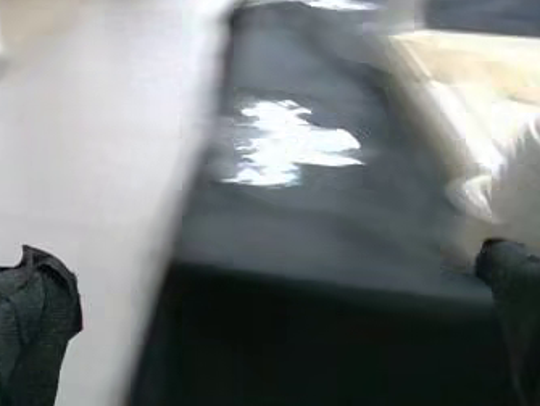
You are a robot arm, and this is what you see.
Tell me the distance from the viewpoint to the point at (363, 132).
514 mm
Work out how far the point at (442, 65) is from the camera's viewpoint.
585 mm
Let me know the depth of the point at (178, 231).
377 mm
Who is nearer to the camera, the point at (307, 121) or the point at (182, 231)?
the point at (182, 231)
How far off is the point at (363, 213) from whoever took this picture?
408 mm
In this picture, how far from the camera is the point at (166, 287)?
346 mm
